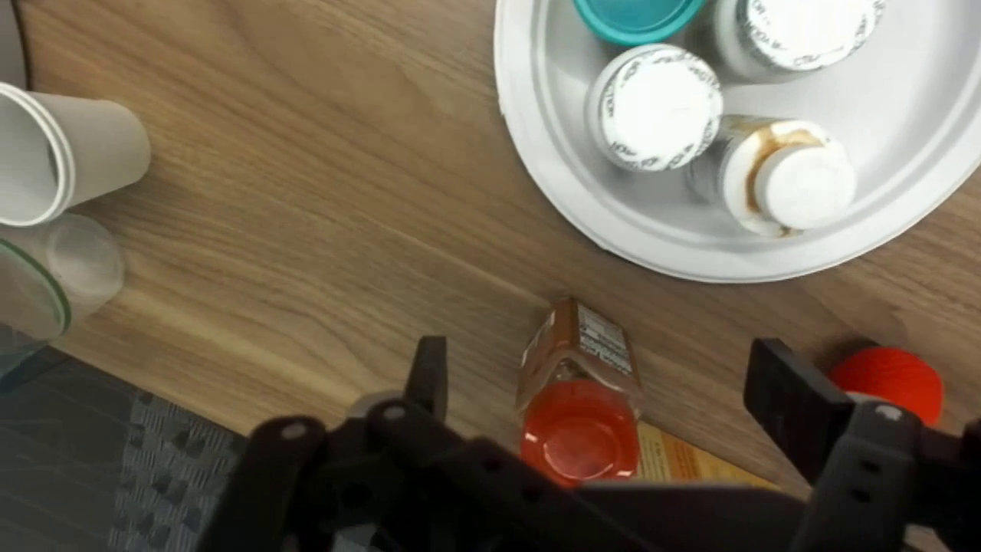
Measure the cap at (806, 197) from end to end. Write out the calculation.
Real size ≈ 2.6 cm
Edge pixels: (806, 146), (806, 229)
Size in pixels = 229 - 146 = 83 px
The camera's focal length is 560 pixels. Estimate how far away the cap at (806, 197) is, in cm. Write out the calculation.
Depth = focal length * real size / size in pixels = 560 * 2.6 / 83 = 17.5 cm
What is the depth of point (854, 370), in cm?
26.7
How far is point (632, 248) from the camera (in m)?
0.266
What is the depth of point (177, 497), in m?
0.519
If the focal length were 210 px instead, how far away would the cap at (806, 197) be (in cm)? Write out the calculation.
Depth = focal length * real size / size in pixels = 210 * 2.6 / 83 = 6.6 cm
